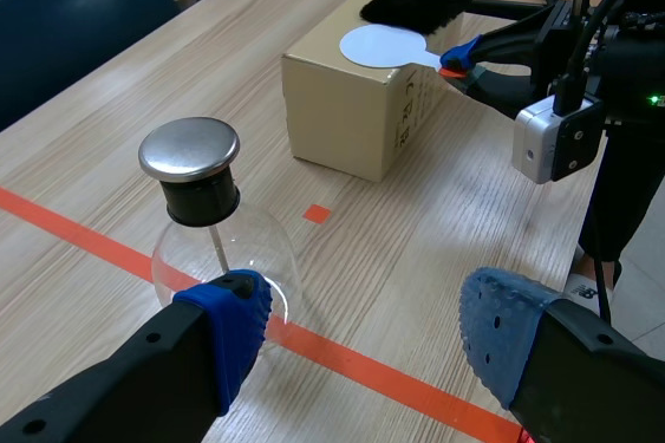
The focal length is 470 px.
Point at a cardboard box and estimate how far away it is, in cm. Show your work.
Position in the image: (354, 116)
Edges: (312, 30), (407, 141)
Apparent span = √((407 - 312)² + (141 - 30)²) = 146 px
True span ≈ 12.7 cm
Depth = focal length × true span / apparent span = 470 × 12.7 / 146 = 40.9 cm
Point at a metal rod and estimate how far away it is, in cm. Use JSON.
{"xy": [213, 228], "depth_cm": 25.2}
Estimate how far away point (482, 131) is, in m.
0.462
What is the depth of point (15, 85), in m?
0.551
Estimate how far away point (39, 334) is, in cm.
34.5
